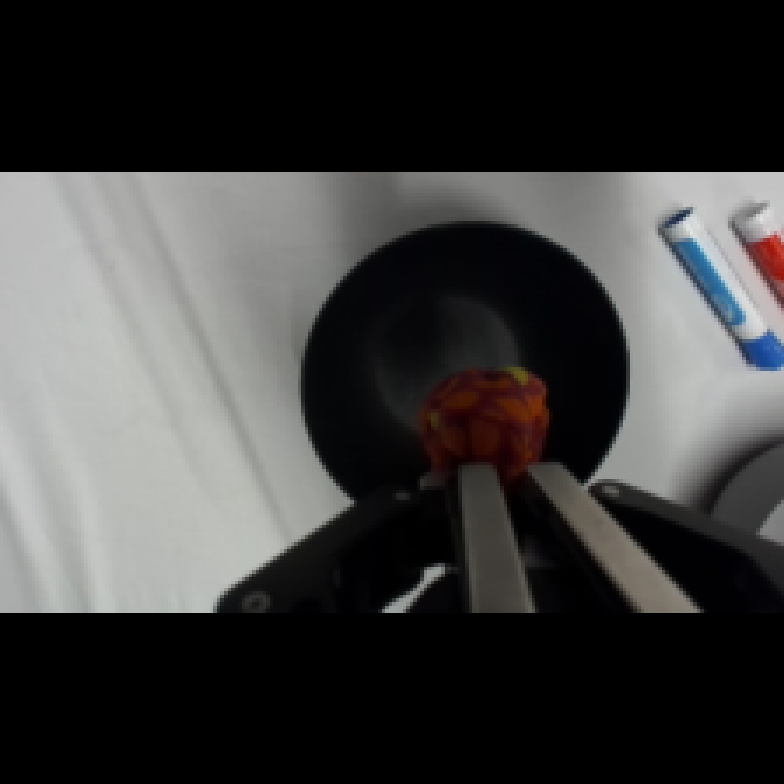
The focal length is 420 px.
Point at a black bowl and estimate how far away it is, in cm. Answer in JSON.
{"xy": [435, 302], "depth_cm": 26.8}
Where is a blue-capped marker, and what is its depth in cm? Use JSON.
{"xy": [687, 236], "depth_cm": 25.0}
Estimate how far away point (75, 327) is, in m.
0.270
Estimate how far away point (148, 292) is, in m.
0.266
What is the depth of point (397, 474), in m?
0.272
